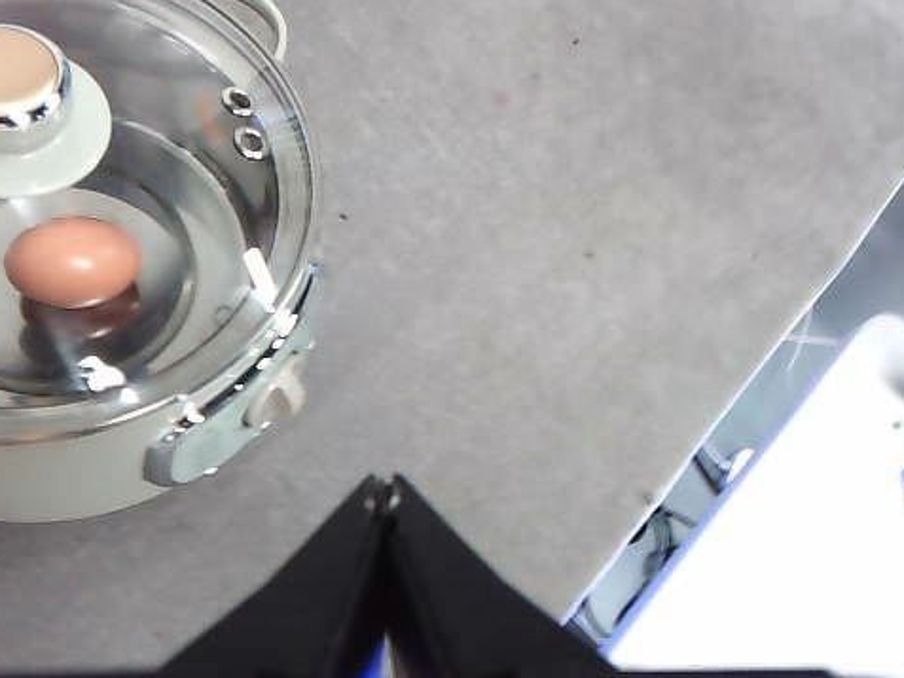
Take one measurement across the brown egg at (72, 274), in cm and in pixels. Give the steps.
Actual size ≈ 4.2 cm
Opposite edges: (72, 216), (72, 307)
Apparent size = 307 − 216 = 91 px
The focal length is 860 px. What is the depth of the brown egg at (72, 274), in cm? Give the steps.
Depth = focal length × actual size / apparent size = 860 × 4.2 / 91 = 39.7 cm
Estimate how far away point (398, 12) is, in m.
0.614
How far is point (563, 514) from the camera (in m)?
0.480
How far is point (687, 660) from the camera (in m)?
0.489
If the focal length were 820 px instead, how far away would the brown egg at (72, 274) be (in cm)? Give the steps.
Depth = focal length × actual size / apparent size = 820 × 4.2 / 91 = 37.8 cm
